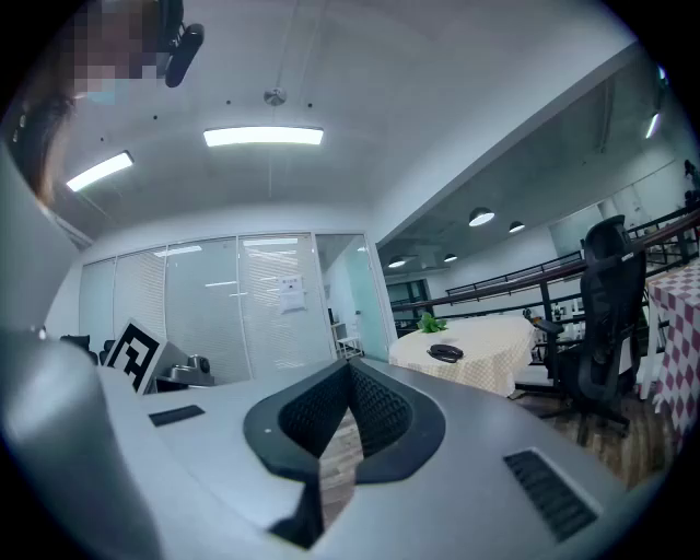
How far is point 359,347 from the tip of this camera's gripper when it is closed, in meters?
3.704

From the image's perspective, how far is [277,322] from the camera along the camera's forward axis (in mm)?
1981

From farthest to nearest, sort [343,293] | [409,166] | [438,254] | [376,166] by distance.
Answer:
1. [438,254]
2. [343,293]
3. [376,166]
4. [409,166]

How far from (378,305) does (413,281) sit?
165.26 inches

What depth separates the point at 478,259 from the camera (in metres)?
4.758

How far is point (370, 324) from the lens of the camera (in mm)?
2929

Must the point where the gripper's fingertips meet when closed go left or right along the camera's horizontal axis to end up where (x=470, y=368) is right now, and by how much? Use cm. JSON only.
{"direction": "right", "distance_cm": 55.6}

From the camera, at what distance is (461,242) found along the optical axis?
5.101 metres

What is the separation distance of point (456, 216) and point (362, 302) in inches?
149.05

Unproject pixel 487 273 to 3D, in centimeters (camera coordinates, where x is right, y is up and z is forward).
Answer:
(463.8, 15.2, 452.2)

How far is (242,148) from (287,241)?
1638 millimetres

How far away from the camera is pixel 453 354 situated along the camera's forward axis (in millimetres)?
662

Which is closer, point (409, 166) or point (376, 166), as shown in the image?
point (409, 166)

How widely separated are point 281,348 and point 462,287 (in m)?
6.197

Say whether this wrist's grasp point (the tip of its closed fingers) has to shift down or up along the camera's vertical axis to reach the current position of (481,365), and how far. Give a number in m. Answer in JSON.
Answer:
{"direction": "down", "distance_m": 0.335}

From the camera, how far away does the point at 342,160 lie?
2.445 metres

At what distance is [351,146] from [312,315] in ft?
8.731

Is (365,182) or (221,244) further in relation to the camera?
(365,182)

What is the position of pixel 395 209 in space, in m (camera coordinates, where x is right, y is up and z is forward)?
(0.713, 1.038, 2.313)

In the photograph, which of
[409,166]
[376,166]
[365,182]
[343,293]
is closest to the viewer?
[409,166]

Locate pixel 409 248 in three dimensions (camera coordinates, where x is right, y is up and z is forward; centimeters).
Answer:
(214.1, 103.2, 546.3)

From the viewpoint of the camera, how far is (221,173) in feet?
6.807

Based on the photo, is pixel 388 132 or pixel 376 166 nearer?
pixel 388 132

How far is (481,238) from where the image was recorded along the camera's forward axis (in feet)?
14.480

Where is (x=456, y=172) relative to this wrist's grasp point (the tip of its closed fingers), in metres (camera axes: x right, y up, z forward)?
(1.118, 1.140, 1.222)

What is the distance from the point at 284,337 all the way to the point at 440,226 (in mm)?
5200

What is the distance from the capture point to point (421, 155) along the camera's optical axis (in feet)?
5.488
